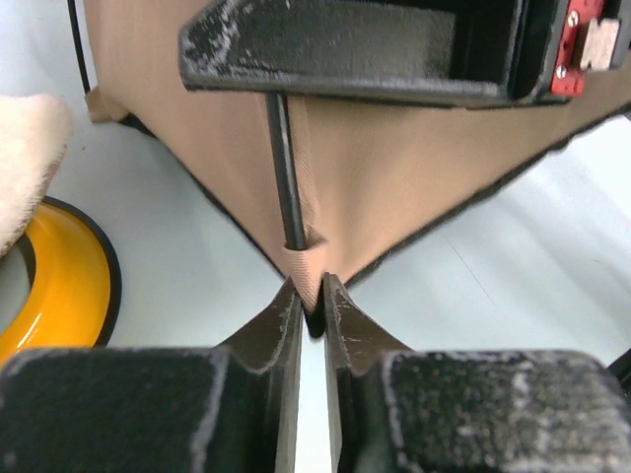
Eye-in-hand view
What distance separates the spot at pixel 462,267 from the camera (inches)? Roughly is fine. Close to 15 inches.
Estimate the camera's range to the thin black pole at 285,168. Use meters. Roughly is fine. About 0.11 meters from the camera.
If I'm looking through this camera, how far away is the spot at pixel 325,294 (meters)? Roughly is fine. 0.13 meters.
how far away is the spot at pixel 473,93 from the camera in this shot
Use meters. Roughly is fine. Somewhere near 0.10 meters.
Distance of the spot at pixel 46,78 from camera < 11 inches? No.
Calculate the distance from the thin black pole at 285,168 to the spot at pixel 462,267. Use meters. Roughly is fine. It comes to 0.31 meters.
